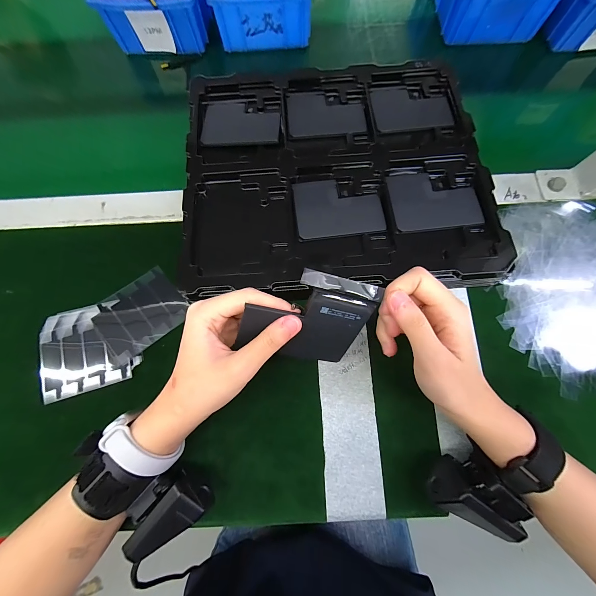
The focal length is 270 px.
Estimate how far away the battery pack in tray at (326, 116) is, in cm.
32.2
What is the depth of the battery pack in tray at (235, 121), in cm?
31.9
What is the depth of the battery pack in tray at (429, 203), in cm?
27.8
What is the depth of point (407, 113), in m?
0.316
